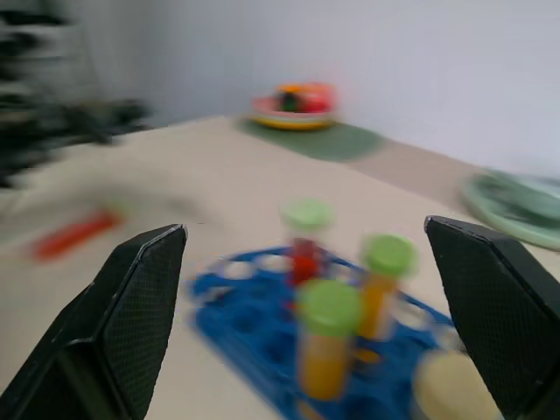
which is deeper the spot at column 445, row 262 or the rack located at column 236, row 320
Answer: It's the rack located at column 236, row 320.
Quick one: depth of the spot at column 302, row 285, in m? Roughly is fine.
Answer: Looks like 0.28 metres.
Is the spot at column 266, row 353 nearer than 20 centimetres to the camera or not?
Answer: no
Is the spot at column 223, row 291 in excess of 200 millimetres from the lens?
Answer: yes
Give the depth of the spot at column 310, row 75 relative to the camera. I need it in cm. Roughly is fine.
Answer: Looks like 86 centimetres.
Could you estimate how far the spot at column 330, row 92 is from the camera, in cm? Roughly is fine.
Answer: 84 centimetres.
